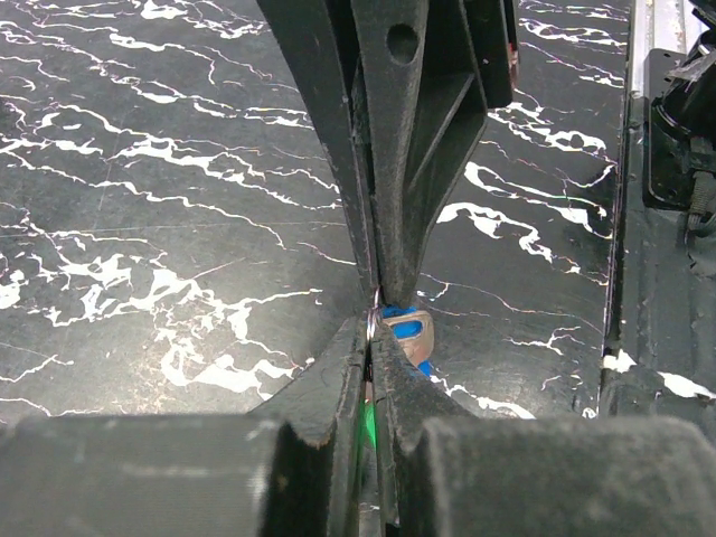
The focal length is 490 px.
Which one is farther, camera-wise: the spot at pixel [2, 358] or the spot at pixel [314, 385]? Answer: The spot at pixel [2, 358]
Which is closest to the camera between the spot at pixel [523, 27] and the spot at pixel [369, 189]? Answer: The spot at pixel [369, 189]
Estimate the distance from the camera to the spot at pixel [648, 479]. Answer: 3.0 cm
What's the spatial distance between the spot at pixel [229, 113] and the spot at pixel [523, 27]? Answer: 28.9 cm
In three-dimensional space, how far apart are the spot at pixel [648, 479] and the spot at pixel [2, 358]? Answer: 29.5 cm
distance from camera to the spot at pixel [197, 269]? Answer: 28.1 cm
